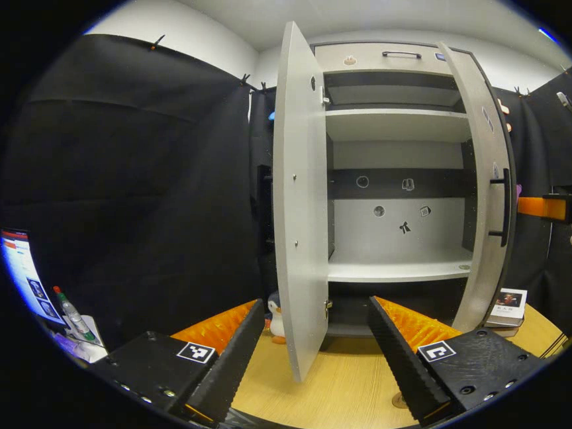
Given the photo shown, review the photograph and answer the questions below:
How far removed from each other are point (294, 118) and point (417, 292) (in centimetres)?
73.9

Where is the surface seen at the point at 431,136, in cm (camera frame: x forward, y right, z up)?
(51.2, 45.3, 28.3)

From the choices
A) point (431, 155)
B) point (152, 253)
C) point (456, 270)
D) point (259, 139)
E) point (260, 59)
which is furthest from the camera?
point (260, 59)

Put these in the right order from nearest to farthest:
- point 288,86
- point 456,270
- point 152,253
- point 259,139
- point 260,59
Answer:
1. point 288,86
2. point 456,270
3. point 152,253
4. point 259,139
5. point 260,59

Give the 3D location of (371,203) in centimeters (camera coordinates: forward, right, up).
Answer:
(66.6, 28.6, 4.1)

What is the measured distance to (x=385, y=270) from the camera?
0.468 m

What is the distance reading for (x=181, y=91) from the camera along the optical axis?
671 millimetres

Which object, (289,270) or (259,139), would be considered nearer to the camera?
(289,270)

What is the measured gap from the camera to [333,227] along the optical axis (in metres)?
0.700

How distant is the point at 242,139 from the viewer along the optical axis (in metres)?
1.035

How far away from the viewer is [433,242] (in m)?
0.601

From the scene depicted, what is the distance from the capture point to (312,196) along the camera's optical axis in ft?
1.104

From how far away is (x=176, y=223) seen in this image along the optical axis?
2.507ft

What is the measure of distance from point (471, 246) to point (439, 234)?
0.130 m

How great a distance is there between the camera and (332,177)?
659 mm

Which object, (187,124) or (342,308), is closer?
(342,308)

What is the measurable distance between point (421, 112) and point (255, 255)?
105.9 cm

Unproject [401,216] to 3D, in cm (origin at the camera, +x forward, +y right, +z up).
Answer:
(63.4, 38.6, -0.9)

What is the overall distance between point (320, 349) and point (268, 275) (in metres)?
0.694

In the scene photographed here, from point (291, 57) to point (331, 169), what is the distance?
456 millimetres

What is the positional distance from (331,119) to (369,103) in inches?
11.11

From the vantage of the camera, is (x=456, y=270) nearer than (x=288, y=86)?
No

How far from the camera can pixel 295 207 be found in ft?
0.878
